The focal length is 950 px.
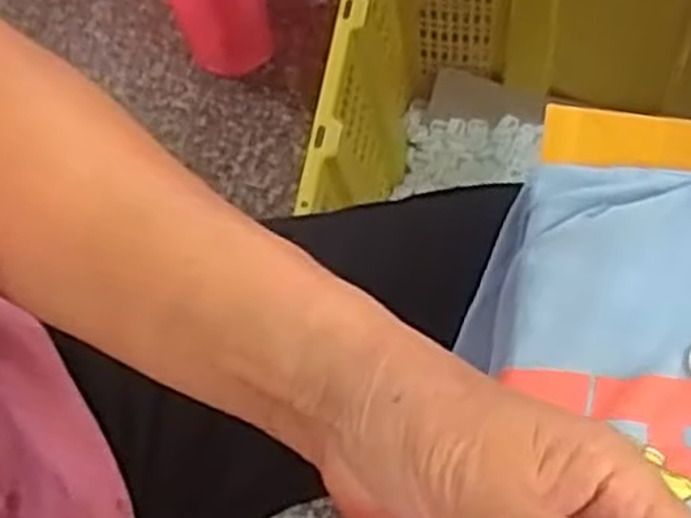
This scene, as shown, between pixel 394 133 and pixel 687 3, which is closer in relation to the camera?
pixel 687 3

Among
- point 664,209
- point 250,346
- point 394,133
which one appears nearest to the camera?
point 250,346

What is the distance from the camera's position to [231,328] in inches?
11.98

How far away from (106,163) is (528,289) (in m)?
0.16

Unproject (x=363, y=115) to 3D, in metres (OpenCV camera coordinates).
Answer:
(0.017, -0.130, 0.885)

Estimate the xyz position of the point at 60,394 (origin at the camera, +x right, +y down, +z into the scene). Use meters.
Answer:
(-0.129, 0.062, 0.447)

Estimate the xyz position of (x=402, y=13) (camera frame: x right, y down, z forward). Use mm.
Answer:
(52, -220, 874)

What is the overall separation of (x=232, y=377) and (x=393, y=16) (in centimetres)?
62.3

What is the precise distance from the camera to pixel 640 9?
83.6cm

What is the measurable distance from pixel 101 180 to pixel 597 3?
2.084 feet

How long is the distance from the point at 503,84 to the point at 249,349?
718 mm

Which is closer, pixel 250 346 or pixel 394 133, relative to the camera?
pixel 250 346

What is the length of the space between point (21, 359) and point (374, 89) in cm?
51.6

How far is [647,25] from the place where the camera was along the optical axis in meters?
0.85

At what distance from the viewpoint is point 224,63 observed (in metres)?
1.05

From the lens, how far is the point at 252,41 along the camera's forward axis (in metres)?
1.01

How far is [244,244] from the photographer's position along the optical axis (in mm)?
313

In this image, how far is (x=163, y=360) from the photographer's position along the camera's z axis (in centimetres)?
32.6

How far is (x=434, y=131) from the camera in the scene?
99.3 cm

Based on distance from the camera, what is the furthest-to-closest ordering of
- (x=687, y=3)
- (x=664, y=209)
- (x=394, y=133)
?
(x=394, y=133) > (x=687, y=3) > (x=664, y=209)

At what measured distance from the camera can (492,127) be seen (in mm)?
991
